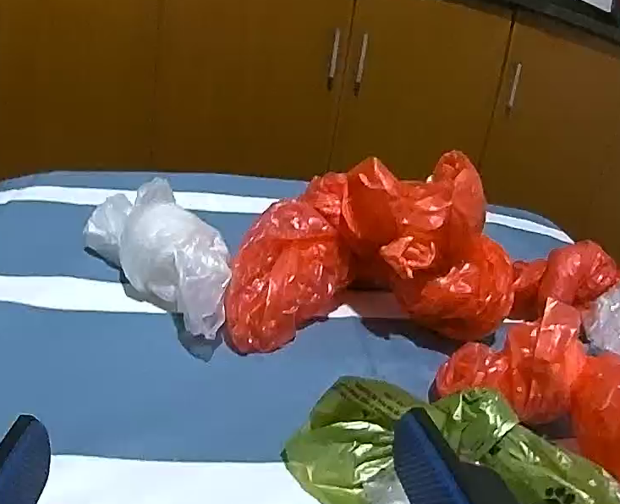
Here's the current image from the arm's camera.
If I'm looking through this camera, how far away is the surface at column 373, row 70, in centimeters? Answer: 104.1 centimeters or so.
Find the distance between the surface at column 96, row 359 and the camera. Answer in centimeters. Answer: 23.7 centimeters or so.
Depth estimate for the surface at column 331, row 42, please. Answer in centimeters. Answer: 99.6 centimeters from the camera.
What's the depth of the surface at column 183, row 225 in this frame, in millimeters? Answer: 273 millimeters, roughly.
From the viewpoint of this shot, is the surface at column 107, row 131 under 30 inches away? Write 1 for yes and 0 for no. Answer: 0
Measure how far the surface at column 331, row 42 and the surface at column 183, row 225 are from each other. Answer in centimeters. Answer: It comes to 83.9 centimeters.
